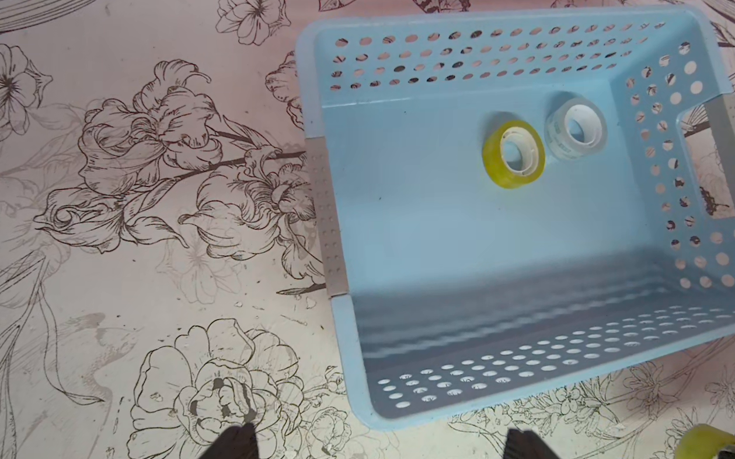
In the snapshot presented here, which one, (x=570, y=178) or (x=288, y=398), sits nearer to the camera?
(x=288, y=398)

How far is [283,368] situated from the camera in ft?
0.875

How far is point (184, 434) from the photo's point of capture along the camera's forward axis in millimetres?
252

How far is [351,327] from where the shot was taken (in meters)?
0.197

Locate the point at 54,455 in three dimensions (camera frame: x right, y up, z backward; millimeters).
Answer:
(-185, -126, -240)

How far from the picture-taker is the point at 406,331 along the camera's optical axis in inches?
11.04

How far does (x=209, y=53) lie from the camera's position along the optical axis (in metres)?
0.295

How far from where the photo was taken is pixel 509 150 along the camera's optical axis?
315mm

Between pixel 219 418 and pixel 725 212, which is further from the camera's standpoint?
pixel 725 212

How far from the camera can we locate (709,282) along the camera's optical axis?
0.910ft

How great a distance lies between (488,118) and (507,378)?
0.191 m

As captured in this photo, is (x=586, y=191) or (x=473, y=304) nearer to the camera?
(x=473, y=304)

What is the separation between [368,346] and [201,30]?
0.816 feet

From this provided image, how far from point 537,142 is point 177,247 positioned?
0.892 ft

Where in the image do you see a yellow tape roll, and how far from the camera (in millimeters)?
[512,154], 314 millimeters

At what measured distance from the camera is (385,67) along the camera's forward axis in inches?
10.51

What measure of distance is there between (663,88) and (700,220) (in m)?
0.098

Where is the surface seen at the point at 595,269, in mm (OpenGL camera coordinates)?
(184, -31, -310)
